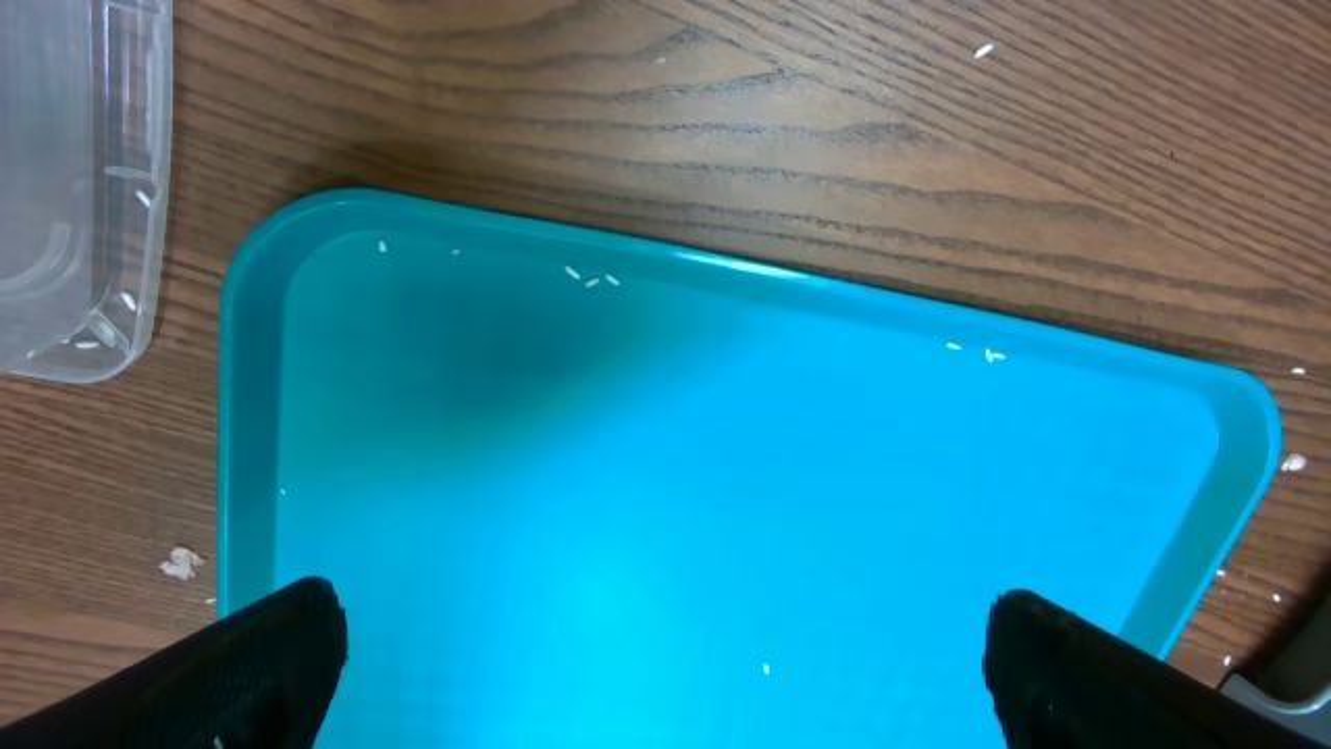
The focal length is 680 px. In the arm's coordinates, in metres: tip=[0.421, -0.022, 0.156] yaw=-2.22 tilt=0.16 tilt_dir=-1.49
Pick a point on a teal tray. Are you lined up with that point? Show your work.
Teal tray: at (668, 492)
Going straight down, the gripper lands at: (611, 319)
Error right in the image ≈ 0.021 m
Error up in the image ≈ -0.072 m
Image right, in the arm's axes = (cos(yaw), sin(yaw)) = (cos(-2.22), sin(-2.22)) = (-0.605, -0.797)
Image up, in the arm's axes = (-sin(yaw), cos(yaw)) = (0.797, -0.605)
Move = error right × image right + error up × image up = 0.021 × (-0.605, -0.797) + (-0.072) × (0.797, -0.605) = (-0.070, 0.027) m
Target = tip + move = (0.421, -0.022) + (-0.070, 0.027) = (0.351, 0.005) m
Length of the move = √((-0.070)² + 0.027²) = 0.075 m
Lined up (within 0.02 m)? 0.075 ≥ 0.02, so no
